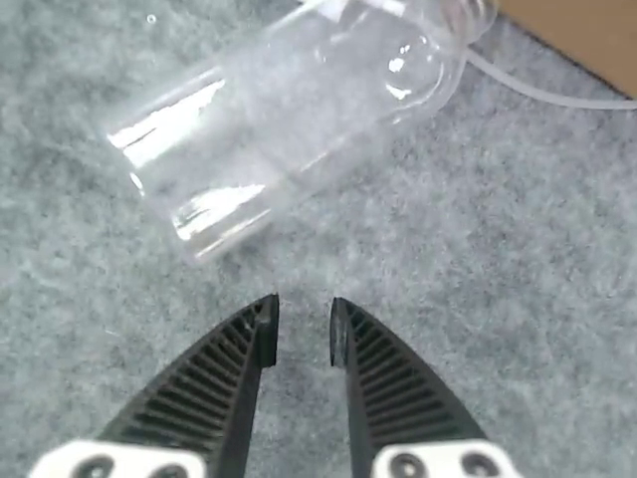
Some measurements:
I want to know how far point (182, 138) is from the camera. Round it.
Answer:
Maybe 0.14 m.
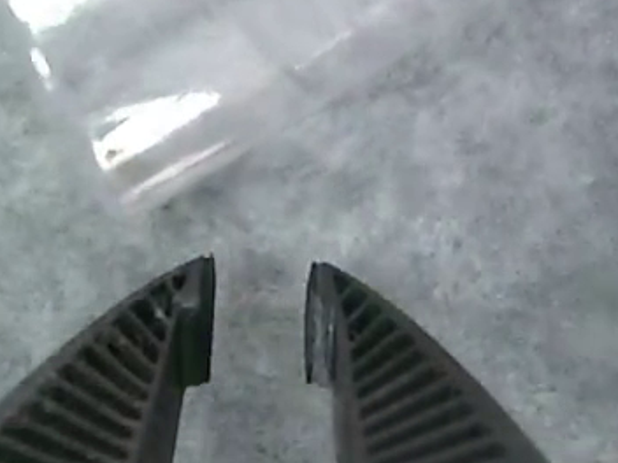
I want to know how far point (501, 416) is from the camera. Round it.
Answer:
Maybe 0.10 m.
